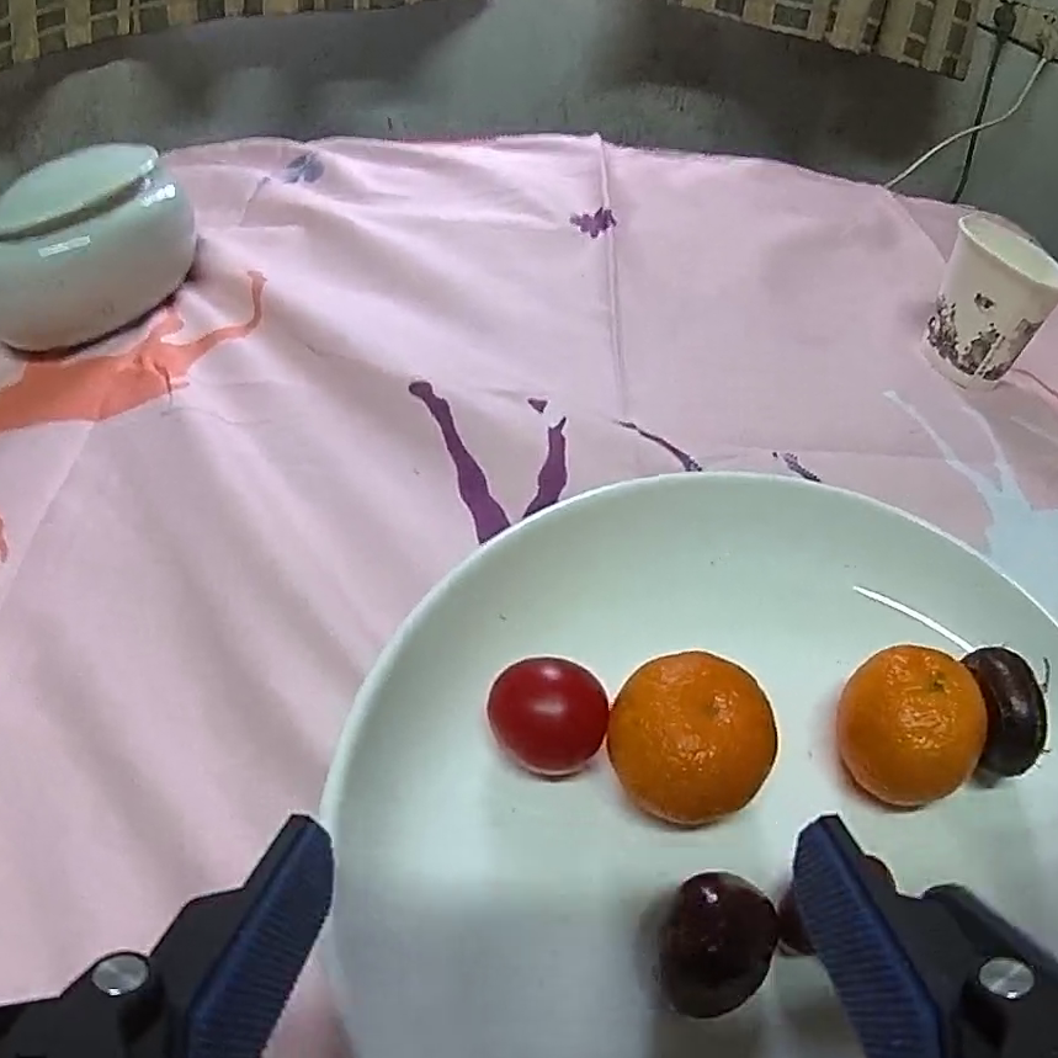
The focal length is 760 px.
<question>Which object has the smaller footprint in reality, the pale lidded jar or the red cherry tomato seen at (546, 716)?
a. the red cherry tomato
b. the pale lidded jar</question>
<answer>a</answer>
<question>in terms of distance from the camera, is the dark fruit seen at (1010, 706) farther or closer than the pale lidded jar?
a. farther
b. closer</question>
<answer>b</answer>
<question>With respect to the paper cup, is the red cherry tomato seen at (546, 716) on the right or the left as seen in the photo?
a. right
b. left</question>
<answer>b</answer>
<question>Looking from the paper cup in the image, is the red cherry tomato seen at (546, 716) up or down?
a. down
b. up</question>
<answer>a</answer>
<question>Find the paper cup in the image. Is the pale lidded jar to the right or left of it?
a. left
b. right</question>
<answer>a</answer>
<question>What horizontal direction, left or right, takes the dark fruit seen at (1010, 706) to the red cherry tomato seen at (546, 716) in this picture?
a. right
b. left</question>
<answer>b</answer>
